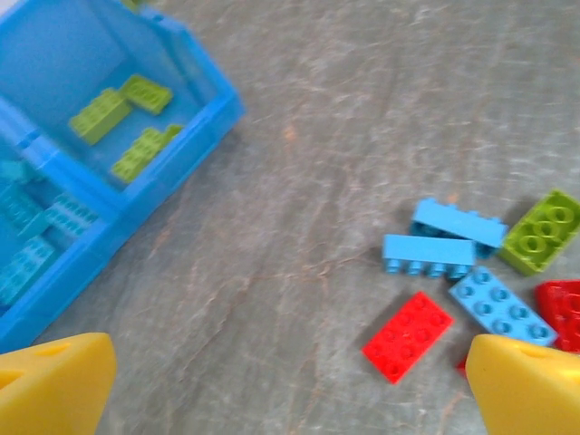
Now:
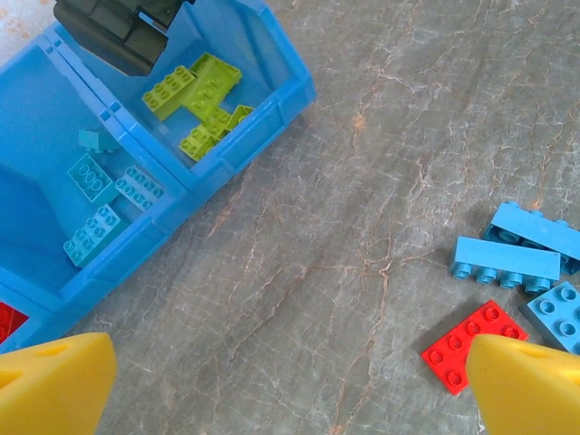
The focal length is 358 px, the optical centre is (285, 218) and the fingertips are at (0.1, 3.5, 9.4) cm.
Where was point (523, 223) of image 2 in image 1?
[440, 216]
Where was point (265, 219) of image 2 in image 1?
[205, 236]
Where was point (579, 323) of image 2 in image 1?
[494, 302]
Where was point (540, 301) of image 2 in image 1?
[461, 286]
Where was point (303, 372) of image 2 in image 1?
[253, 383]
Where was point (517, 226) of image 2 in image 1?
[436, 219]
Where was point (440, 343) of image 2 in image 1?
[378, 336]
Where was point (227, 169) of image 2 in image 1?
[161, 188]
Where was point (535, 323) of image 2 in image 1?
[459, 307]
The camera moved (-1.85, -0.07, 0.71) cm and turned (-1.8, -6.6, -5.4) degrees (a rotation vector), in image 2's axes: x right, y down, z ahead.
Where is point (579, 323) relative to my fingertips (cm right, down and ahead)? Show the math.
Match in image 1: (494, 302)
Lens distortion: small
With the camera's turn undone = (494, 302) rotated by (1.8, 6.6, 5.4) degrees = (542, 319)
Parallax in x = 542 - 579 = -37 px
Pixels from centre = 542 - 285 = 257 px
Depth = (focal length * move right - pixels from centre * move ahead) / parallax = (358 * (-1.85) - 257 * 0.71) / (-37) = (-662.3 - 182.47) / (-37) = -844.77 / (-37) = 22.8 cm
Right of the camera: about 19.0 cm
Down from the camera: about 6.8 cm
From the fingertips = (right, down, depth) - fingertips = (19.0, 6.8, 22.8) - (0.1, 3.5, 9.4) = (18.9, 3.3, 13.4) cm
Is that point where the fingertips would close? no
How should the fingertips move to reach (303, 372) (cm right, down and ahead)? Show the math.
Match in image 1: (253, 383)
Lens distortion: small
With the camera's turn undone = (253, 383) rotated by (1.8, 6.6, 5.4) degrees = (280, 367)
Parallax in x = 280 - 303 = -23 px
Pixels from centre = 280 - 285 = -5 px
Depth = (focal length * move right - pixels from centre * move ahead) / parallax = (358 * (-1.85) - (-5) * 0.71) / (-23) = (-662.3 - (-3.55)) / (-23) = -658.75 / (-23) = 28.6 cm
Right of the camera = (x - centre x) * depth / focal length = (303 - 285) * 28.6 / 358 = 1.4 cm
Down from the camera = (y - centre y) * depth / focal length = (372 - 218) * 28.6 / 358 = 12.3 cm
From the fingertips = (right, down, depth) - fingertips = (1.4, 12.3, 28.6) - (0.1, 3.5, 9.4) = (1.3, 8.8, 19.2) cm
Is that point where the fingertips would close? no
